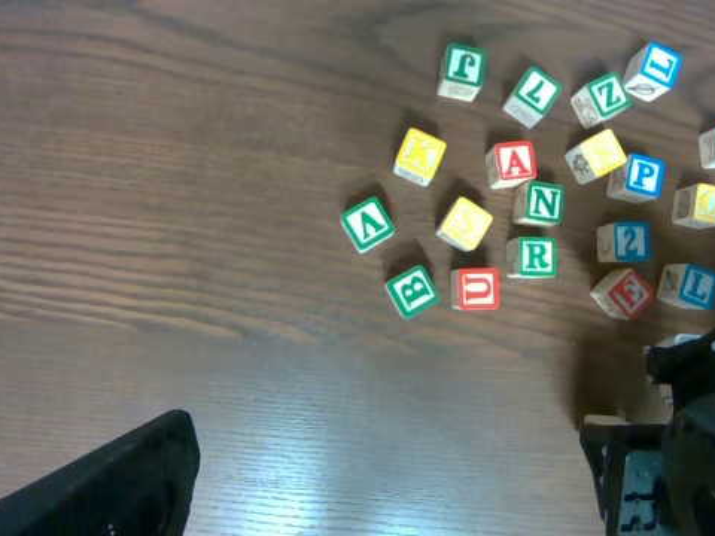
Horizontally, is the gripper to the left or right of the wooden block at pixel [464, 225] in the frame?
Left
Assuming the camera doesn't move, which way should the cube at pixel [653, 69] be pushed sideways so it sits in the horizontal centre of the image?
Left
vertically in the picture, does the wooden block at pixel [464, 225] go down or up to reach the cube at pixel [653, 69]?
Up
